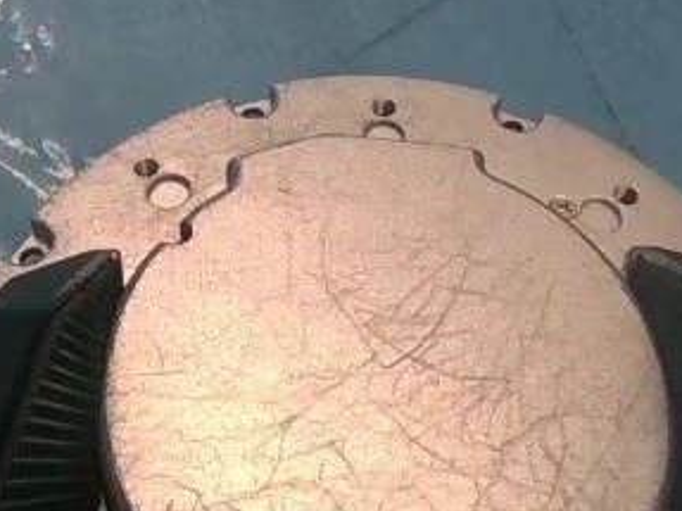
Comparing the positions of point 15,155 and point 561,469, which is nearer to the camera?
point 561,469

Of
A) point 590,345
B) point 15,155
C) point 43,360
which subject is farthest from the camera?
point 15,155

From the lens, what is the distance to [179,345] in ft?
0.316

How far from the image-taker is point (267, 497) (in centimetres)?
8.7

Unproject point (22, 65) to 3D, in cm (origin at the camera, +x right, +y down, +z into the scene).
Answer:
(-5.7, -3.4, 16.3)

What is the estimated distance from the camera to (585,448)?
9.2 cm

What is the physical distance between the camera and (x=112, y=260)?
0.102 meters

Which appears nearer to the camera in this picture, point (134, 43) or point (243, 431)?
point (243, 431)

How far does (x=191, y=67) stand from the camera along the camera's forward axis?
0.169 meters

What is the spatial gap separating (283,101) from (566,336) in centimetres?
4.8

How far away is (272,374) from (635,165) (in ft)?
0.188

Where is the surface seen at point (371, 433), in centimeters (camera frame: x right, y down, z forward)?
(0.3, 1.7, 9.1)

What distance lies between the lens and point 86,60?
0.165 metres

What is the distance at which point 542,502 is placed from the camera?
89 millimetres

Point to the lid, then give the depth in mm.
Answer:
[371, 390], 94 mm

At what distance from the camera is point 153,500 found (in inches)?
3.41

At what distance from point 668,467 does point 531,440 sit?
0.013 metres
